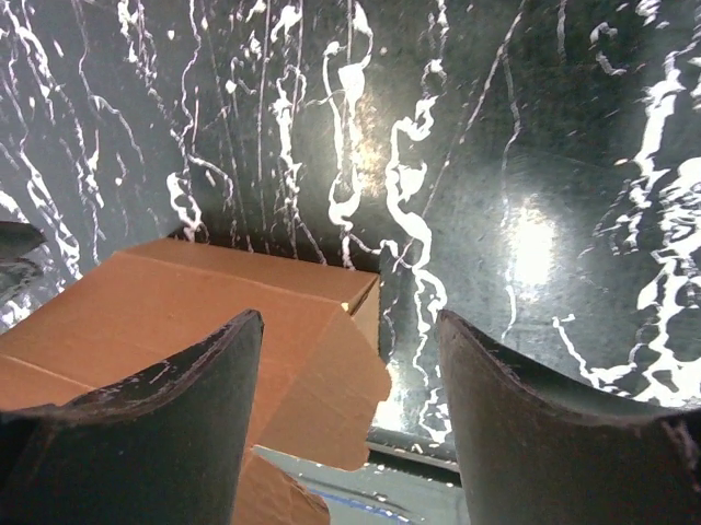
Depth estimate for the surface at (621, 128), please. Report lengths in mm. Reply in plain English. The distance between the lens and the surface at (621, 128) is 194 millimeters.
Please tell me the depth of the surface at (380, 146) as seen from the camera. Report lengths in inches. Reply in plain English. The z-distance from the camera to the surface at (380, 146) is 9.5 inches.
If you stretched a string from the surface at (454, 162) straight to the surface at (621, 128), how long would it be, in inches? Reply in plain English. The vector from the surface at (454, 162) to the surface at (621, 128) has a length of 3.1 inches.
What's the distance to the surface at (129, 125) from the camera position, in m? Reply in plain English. The distance from the camera to the surface at (129, 125) is 0.302 meters.
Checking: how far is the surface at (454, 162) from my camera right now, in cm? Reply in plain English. The distance between the lens and the surface at (454, 162) is 22.9 centimeters.
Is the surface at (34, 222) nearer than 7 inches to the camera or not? No.
